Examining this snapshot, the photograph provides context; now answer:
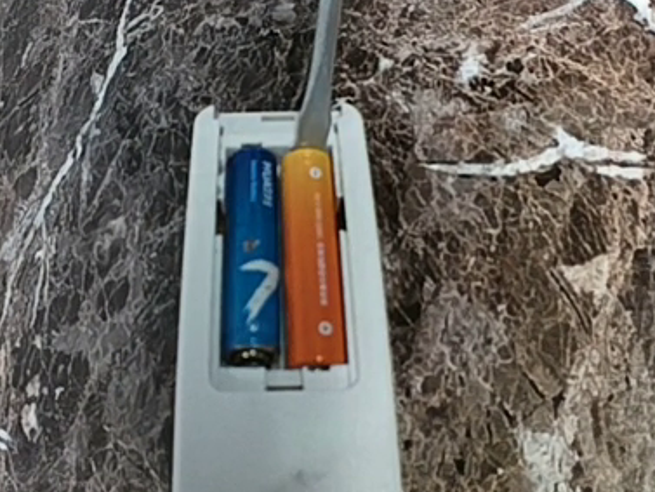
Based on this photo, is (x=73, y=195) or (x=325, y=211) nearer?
(x=325, y=211)

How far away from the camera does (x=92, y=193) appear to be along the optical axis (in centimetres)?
24.0

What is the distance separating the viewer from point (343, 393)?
9.2cm

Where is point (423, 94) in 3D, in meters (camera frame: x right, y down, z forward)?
(0.033, -0.051, 0.196)

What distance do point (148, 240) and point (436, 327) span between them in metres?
0.115

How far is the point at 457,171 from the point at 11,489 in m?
0.226

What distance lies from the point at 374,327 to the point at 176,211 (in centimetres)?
14.2

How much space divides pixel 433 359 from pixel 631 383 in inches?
2.38

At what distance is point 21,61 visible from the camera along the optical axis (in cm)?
28.2

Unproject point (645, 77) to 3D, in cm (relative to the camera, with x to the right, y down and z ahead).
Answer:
(10.4, -5.3, 16.9)

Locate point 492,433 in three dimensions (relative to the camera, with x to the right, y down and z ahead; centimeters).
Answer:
(4.9, 5.5, 16.5)

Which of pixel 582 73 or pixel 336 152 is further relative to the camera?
pixel 582 73

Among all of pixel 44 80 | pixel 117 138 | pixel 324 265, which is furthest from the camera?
pixel 44 80

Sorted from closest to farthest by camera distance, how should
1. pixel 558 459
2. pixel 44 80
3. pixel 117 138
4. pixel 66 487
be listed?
pixel 558 459
pixel 66 487
pixel 117 138
pixel 44 80

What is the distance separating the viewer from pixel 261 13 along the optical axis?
22.9cm

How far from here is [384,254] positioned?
189mm

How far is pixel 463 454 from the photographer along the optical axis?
0.548 ft

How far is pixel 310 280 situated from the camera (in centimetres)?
10.3

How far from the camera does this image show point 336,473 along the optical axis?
0.086 meters

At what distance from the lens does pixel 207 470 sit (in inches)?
3.33

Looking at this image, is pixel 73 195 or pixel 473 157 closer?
pixel 473 157

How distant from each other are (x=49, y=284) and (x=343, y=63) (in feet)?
0.504

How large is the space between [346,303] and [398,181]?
0.098 meters
